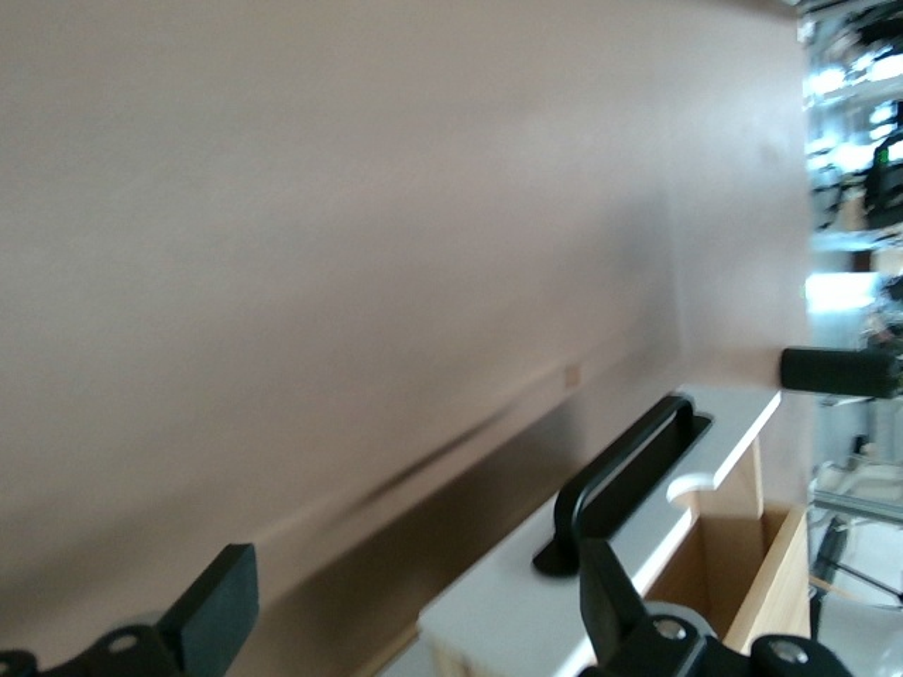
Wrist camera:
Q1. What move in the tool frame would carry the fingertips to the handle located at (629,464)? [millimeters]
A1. Go 121 mm right, 31 mm down and 183 mm forward.

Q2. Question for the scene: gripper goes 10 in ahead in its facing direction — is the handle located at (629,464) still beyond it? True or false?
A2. false

